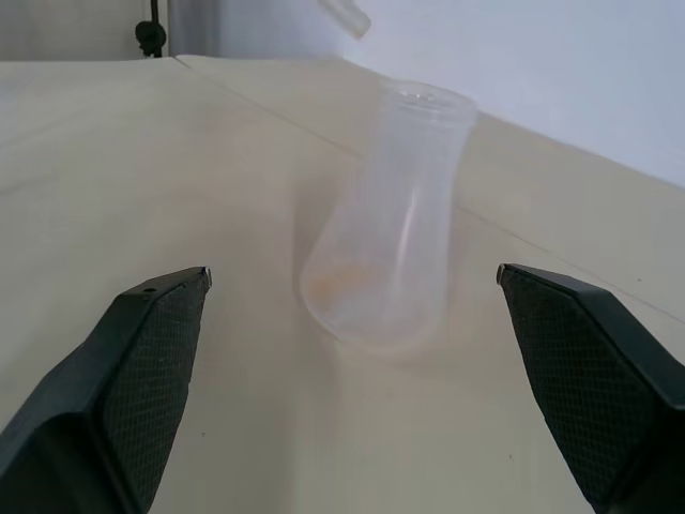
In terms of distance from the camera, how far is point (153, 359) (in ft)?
0.229

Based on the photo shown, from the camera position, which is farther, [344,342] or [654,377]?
[344,342]

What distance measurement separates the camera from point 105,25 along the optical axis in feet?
2.903

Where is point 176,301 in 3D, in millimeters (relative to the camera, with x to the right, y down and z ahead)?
(-30, 8, 81)

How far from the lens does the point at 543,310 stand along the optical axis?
83 mm

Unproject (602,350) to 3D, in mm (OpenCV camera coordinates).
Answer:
(42, 15, 66)

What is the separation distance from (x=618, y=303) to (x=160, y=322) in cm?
7.9

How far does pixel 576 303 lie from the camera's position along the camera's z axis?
0.237 ft

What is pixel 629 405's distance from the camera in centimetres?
6.1

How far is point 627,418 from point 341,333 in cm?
18.5

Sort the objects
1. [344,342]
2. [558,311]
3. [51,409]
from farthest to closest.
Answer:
[344,342]
[558,311]
[51,409]

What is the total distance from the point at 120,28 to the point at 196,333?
104.0 cm

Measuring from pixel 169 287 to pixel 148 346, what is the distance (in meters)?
0.015

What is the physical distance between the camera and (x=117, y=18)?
2.918 ft

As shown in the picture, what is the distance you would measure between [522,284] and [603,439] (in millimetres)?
34

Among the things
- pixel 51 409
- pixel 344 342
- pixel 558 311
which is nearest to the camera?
pixel 51 409

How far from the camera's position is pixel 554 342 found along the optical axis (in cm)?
7.8

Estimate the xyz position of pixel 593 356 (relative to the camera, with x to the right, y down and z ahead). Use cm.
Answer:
(4.1, 1.6, 6.8)

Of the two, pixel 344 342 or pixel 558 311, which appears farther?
pixel 344 342

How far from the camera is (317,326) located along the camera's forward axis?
0.243 meters

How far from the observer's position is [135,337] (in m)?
0.065

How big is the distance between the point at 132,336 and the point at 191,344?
0.078 ft

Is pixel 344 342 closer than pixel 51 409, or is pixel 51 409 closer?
pixel 51 409
